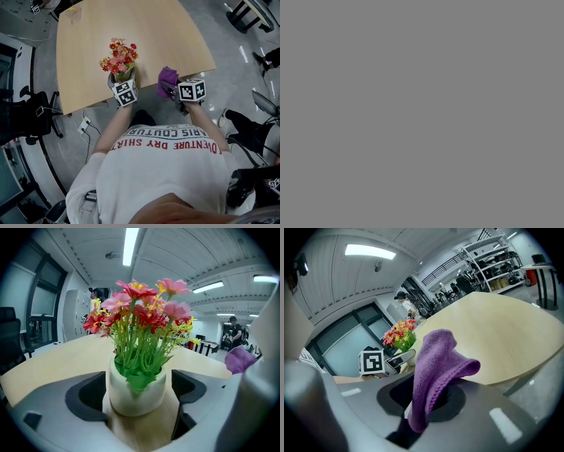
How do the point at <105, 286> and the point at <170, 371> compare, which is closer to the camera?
I'd say the point at <170, 371>.
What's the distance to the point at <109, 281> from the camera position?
I'd say 2.24 m.
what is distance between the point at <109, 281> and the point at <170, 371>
Estimated: 3.73 m.
